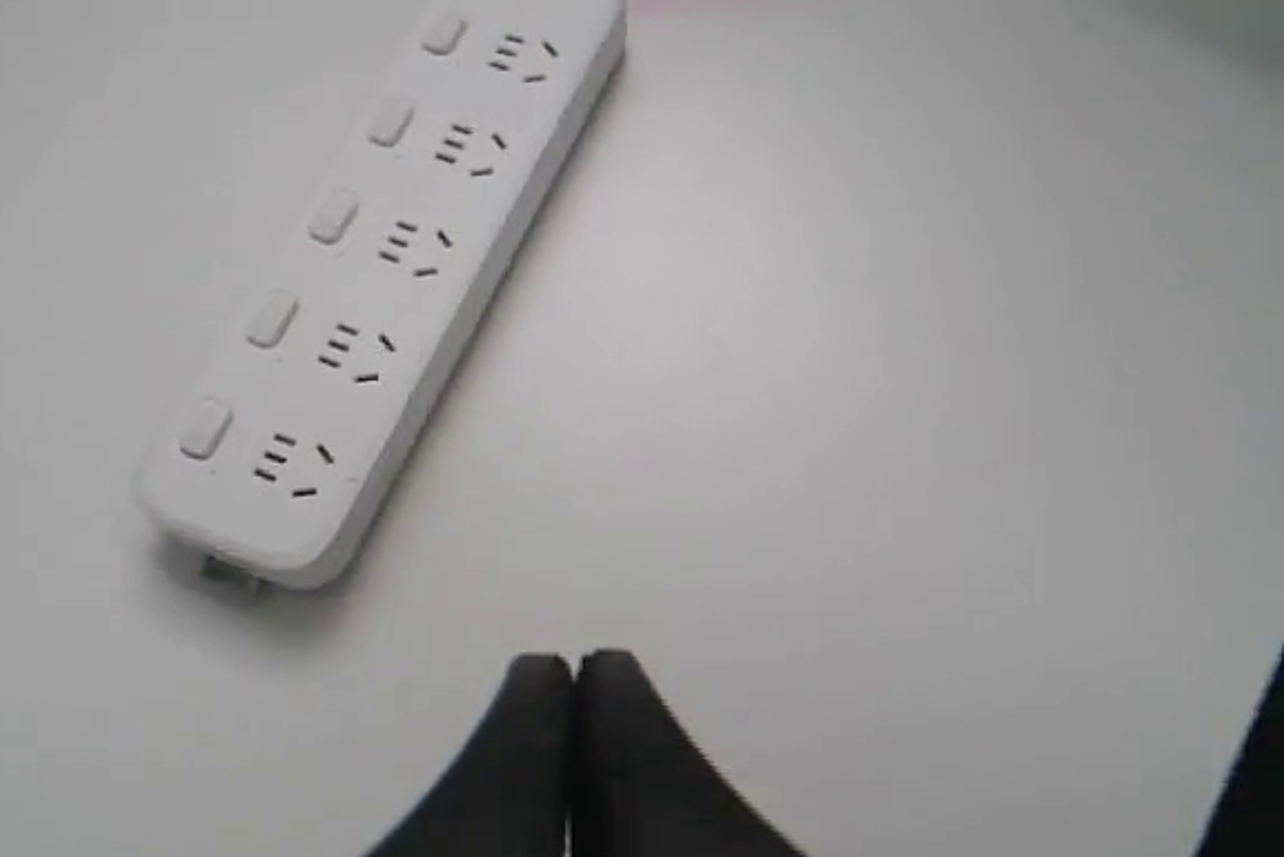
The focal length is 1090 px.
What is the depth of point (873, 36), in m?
0.42
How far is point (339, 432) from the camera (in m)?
0.34
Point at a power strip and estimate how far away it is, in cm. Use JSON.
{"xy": [272, 468], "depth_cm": 33.8}
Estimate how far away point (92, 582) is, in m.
0.36
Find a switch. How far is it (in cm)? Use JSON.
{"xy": [268, 328], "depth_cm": 35.7}
